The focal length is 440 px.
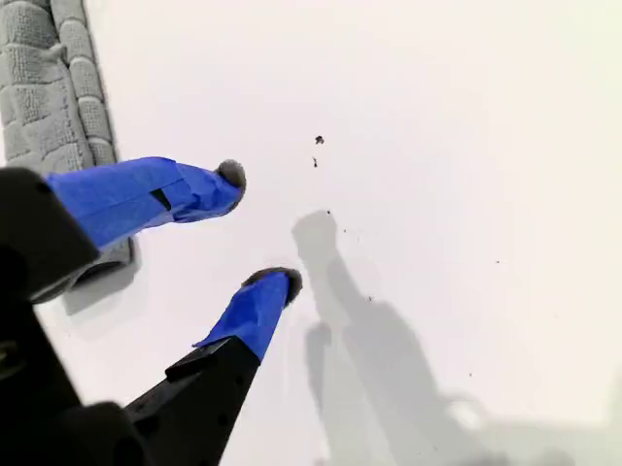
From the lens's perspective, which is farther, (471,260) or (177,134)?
(177,134)

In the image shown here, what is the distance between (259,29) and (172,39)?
0.049m

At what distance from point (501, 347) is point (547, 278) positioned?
2.4 centimetres

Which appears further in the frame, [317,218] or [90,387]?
[90,387]

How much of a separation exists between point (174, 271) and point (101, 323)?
2.46 inches

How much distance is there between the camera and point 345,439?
0.518 feet

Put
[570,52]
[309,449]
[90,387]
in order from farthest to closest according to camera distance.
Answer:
[90,387] > [309,449] > [570,52]

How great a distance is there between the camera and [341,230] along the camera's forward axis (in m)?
0.156

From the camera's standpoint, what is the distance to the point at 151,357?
21.0 centimetres

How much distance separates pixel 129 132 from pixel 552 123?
0.181 metres

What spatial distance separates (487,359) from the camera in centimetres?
13.2

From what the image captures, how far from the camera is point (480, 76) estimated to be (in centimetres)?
13.2

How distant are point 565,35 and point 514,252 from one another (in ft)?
0.200

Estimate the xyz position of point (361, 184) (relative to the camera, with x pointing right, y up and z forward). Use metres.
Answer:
(0.016, 0.017, 0.152)

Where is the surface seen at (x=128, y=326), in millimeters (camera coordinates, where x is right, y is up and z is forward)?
(-92, -47, 217)

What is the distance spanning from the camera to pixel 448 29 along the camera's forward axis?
0.137 metres

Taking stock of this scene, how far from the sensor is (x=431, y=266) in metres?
0.140

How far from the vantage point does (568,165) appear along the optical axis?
120 millimetres

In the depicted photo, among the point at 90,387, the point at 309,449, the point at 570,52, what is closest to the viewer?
the point at 570,52

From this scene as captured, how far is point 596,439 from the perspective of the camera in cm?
11.8

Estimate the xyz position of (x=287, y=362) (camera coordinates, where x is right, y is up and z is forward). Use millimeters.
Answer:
(-11, -51, 171)

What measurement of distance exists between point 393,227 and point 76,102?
0.560 ft
